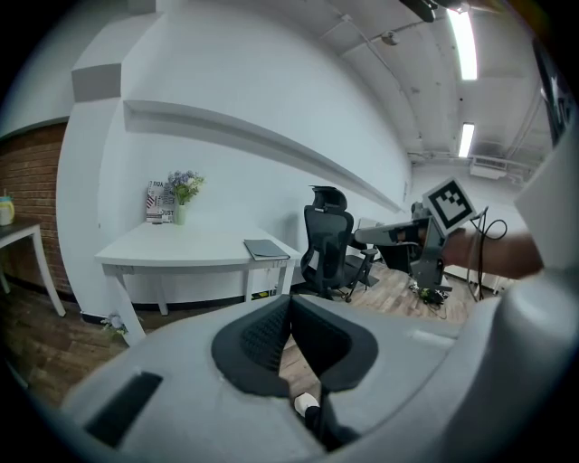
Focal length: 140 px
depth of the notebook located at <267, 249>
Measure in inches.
23.3 inches.
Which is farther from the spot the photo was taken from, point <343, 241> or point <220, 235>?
Point <343, 241>.
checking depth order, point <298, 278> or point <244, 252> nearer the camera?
Point <244, 252>.
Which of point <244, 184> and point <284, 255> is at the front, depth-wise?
Point <284, 255>.
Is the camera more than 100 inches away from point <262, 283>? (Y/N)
N.
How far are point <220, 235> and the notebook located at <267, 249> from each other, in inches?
12.2 inches.
